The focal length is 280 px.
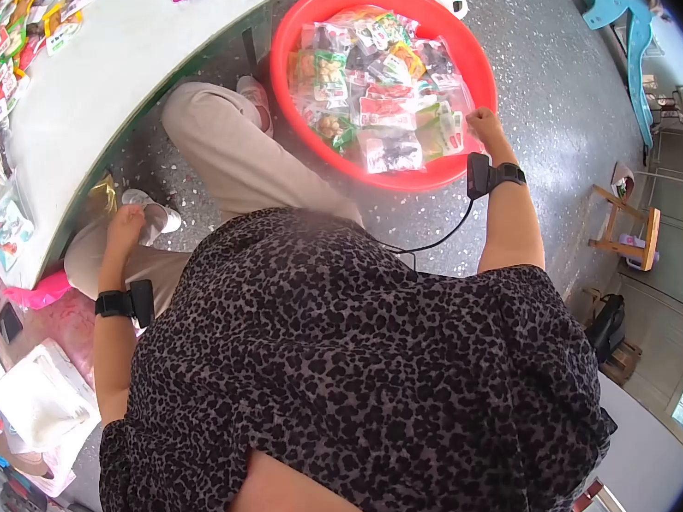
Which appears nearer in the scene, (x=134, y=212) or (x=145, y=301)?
(x=145, y=301)

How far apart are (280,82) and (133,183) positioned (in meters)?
0.545

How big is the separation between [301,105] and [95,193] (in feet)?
2.195

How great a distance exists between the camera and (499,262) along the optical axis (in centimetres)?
30.3

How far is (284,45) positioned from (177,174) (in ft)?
1.541

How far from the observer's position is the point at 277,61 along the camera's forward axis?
1.705ft

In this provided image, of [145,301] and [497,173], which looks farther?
[497,173]

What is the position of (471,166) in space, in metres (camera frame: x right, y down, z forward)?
(0.200, -0.134, 0.383)

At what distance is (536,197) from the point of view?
995mm

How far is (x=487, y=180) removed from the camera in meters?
0.372

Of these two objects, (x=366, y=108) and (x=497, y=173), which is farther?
(x=366, y=108)

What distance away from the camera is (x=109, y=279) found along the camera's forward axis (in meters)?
0.294

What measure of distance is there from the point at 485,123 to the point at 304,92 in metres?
0.424

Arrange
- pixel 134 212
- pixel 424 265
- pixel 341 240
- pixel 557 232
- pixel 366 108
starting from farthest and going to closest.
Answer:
pixel 557 232, pixel 424 265, pixel 366 108, pixel 134 212, pixel 341 240

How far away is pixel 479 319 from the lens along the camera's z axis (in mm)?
137

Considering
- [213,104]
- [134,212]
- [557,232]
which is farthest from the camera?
[557,232]

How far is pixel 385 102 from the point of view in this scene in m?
0.631

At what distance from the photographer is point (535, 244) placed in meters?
0.297

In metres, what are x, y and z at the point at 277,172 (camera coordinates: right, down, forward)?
(-0.087, -0.117, 0.373)

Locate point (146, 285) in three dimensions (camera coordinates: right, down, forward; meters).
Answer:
(-0.278, 0.042, 0.334)

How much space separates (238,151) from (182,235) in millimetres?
534

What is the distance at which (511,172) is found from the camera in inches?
13.84

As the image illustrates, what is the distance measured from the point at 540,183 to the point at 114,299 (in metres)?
1.431
